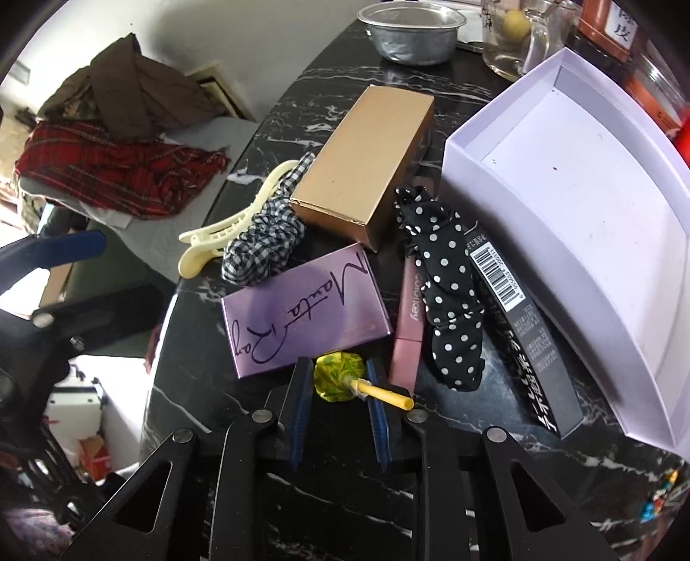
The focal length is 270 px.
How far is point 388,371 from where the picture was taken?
5.30 inches

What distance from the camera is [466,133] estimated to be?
95mm

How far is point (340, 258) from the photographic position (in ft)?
0.44

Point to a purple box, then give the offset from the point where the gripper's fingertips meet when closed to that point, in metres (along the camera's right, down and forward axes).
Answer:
(301, 311), offset (-0.021, -0.028, 0.006)

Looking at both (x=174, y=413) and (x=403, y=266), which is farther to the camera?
(x=174, y=413)

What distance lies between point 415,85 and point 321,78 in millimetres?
92

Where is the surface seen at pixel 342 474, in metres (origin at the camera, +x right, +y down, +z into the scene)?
(0.001, 0.104, 0.129)

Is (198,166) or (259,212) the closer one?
(259,212)

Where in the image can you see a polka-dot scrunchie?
[448, 294]

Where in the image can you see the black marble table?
[336,487]

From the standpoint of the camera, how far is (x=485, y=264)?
4.26 inches

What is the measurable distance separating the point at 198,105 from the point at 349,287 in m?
0.73

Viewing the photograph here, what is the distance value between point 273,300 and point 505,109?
0.572 feet

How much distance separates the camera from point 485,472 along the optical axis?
54 millimetres

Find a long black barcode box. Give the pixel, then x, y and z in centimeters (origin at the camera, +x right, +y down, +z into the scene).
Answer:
(517, 327), at (8.0, 1.5, 9.9)

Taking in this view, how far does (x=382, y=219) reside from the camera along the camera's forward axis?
0.414ft

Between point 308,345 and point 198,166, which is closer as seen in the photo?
point 308,345

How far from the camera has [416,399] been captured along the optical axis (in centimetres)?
12.8

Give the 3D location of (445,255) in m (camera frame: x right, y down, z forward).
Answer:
(0.044, -0.016, 0.105)

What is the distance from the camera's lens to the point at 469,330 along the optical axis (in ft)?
0.34

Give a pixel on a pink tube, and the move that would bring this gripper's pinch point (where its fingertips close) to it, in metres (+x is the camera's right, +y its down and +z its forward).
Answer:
(410, 320), offset (0.033, -0.024, -0.005)

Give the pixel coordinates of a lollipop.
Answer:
[339,375]

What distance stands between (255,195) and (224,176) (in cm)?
49.2
